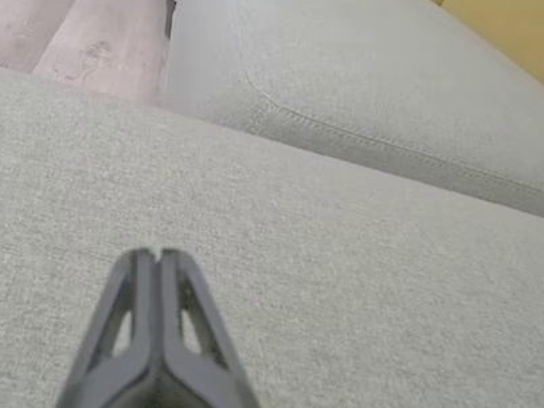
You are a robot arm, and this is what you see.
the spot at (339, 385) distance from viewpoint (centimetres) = 24.0
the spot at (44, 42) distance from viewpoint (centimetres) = 145.7
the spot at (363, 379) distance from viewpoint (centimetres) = 24.7
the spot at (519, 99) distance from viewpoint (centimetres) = 89.1
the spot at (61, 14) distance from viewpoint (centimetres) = 165.3
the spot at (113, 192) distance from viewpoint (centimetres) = 29.0
